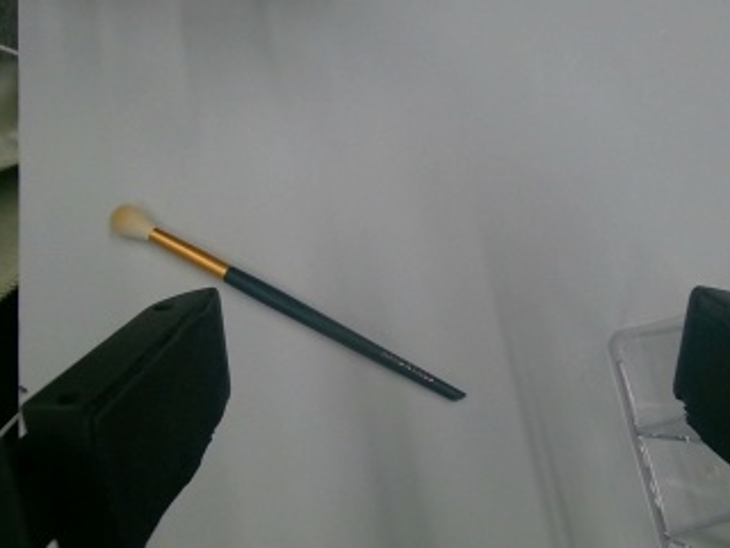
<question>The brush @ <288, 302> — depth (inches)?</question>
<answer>8.2 in</answer>
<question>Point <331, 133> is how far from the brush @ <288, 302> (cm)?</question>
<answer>8.2 cm</answer>
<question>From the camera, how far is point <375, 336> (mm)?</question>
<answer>210 mm</answer>
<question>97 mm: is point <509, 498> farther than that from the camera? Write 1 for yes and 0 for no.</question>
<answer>1</answer>
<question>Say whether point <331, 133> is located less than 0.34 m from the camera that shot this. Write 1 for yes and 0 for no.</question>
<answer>1</answer>
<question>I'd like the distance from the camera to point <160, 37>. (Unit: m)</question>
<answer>0.241 m</answer>
